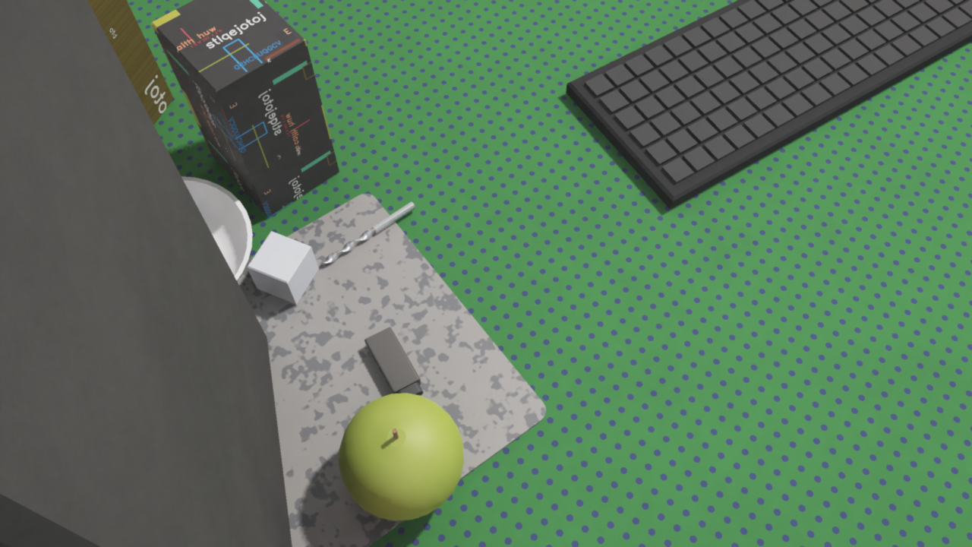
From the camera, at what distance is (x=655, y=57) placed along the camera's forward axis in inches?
25.35

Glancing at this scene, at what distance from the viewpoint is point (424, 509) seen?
1.465 feet

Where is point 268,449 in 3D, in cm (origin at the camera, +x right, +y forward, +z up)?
(-12.2, 46.4, -9.8)

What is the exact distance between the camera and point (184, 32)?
499 millimetres

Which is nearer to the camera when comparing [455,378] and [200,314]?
[200,314]

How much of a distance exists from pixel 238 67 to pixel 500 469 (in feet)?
0.930

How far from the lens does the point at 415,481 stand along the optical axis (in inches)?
17.14

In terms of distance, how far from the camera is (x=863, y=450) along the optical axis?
50.4cm

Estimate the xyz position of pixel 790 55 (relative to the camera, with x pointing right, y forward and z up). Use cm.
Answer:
(23.7, 64.6, 17.0)

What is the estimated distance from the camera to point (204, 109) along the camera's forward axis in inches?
20.95

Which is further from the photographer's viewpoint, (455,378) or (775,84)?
(775,84)

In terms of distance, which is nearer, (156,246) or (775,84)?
(156,246)

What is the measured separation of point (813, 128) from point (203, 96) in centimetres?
43.7

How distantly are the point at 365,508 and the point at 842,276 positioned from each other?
352mm

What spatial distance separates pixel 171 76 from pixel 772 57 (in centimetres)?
47.4

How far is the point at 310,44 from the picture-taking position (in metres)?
0.675

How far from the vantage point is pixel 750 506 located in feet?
1.600
